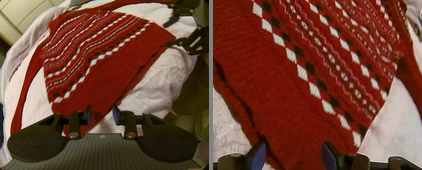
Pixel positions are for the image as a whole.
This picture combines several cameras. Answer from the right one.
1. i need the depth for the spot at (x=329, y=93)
254 millimeters.
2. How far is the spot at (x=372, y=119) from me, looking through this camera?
290 millimeters.
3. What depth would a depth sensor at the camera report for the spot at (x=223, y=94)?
173 millimeters.
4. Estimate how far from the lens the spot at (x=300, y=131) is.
205 millimeters.
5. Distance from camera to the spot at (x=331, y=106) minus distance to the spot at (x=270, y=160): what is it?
70 millimeters.
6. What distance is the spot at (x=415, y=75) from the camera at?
456 millimeters.
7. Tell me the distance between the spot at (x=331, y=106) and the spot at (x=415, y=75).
310 millimeters.
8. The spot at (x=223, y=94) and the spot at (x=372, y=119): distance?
210 millimeters.
